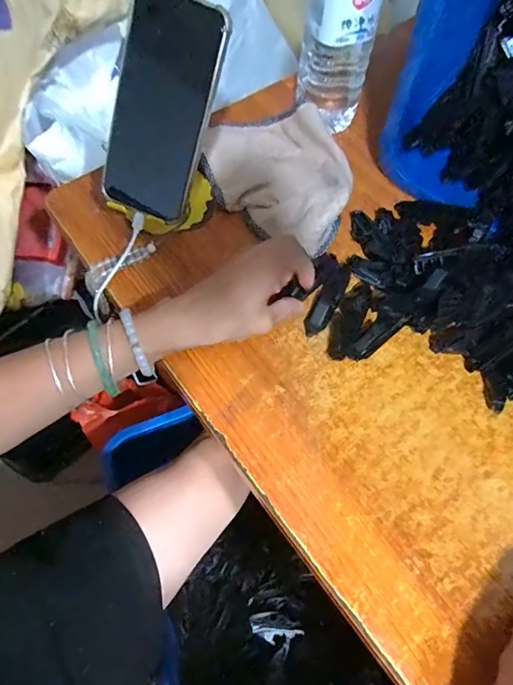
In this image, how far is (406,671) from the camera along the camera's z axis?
29.4cm

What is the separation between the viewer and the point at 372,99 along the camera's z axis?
0.530m

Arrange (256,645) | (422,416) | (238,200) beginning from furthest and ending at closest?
(256,645), (238,200), (422,416)

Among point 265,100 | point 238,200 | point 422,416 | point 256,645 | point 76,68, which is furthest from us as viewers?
point 76,68

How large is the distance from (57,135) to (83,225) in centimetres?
15.1

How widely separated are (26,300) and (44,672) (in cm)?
57.8

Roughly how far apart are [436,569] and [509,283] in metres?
0.229

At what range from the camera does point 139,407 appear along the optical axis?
0.755 metres

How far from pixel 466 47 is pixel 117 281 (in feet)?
1.326

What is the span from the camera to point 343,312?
1.354 feet

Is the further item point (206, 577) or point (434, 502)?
point (206, 577)

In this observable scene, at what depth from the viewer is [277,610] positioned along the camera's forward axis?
26.58 inches

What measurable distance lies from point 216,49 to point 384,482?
1.169 ft

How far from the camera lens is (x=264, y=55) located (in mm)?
788

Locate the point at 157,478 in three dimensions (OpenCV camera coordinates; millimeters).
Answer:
(-112, 153, 508)

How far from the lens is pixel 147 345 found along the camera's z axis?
341 mm

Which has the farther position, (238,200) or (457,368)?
(238,200)

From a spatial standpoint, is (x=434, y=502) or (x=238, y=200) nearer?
(x=434, y=502)

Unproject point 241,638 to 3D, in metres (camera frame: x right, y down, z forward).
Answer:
(-0.022, 0.433, 0.657)

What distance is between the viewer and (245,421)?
1.214ft

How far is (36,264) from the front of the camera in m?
0.800

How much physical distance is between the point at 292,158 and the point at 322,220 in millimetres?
93

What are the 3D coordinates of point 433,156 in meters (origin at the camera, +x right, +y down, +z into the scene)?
(0.182, -0.191, 0.475)
